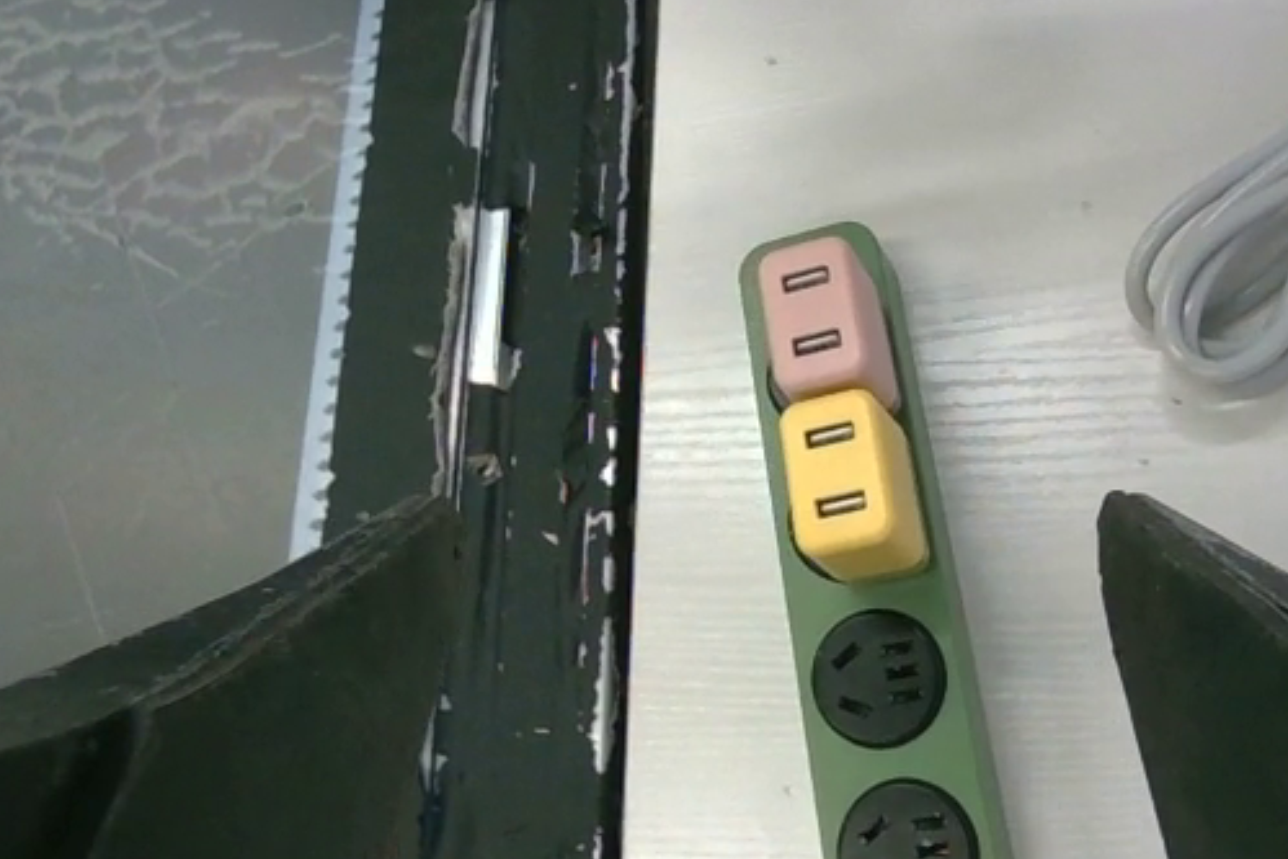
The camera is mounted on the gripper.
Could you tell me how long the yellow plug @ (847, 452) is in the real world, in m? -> Best guess, 0.05 m.
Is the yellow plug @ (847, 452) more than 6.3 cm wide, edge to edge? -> No.
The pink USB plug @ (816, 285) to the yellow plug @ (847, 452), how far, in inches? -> Around 2 in.
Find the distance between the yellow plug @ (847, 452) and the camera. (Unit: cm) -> Its depth is about 27 cm.
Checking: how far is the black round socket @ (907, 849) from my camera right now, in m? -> I'd say 0.28 m.
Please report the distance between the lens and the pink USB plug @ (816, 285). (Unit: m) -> 0.29 m.
